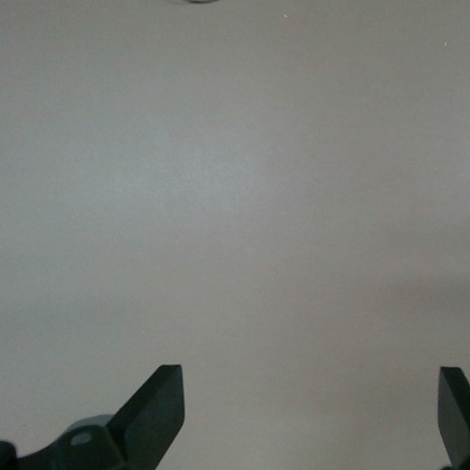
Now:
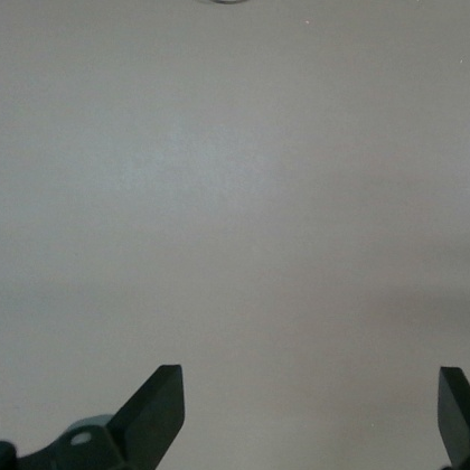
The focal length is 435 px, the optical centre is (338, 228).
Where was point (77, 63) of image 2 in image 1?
[57, 75]
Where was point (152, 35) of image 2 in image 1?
[130, 41]
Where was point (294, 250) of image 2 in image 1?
[289, 248]
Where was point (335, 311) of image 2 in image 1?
[335, 307]
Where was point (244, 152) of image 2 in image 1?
[231, 153]
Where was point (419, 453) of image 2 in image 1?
[430, 445]
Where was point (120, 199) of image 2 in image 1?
[110, 210]
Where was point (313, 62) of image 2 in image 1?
[295, 56]
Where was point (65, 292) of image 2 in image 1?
[62, 307]
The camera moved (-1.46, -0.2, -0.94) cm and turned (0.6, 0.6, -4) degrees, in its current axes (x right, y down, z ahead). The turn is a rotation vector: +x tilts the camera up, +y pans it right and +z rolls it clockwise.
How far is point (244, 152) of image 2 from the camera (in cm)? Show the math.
Same point in image 1: (231, 153)
Lens distortion: small
Without the rotation = (231, 153) rotated by (-0.6, -0.6, 4) degrees = (232, 150)
Shift in x = 232 - 244 = -12 px
Pixels from centre = 232 - 338 = -106 px
Depth = (focal length * move right - pixels from centre * move ahead) / shift = (435 * (-1.46) - (-106) * (-0.94)) / (-12) = (-635.1 - 99.64) / (-12) = -734.74 / (-12) = 61.2 cm
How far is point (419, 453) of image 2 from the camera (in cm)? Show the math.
Same point in image 1: (430, 445)
Lens distortion: small
Without the rotation = (430, 445) rotated by (-0.6, -0.6, 4) degrees = (410, 456)
Shift in x = 410 - 419 = -9 px, too small to triangulate
Estimated depth ~ 62.8 cm
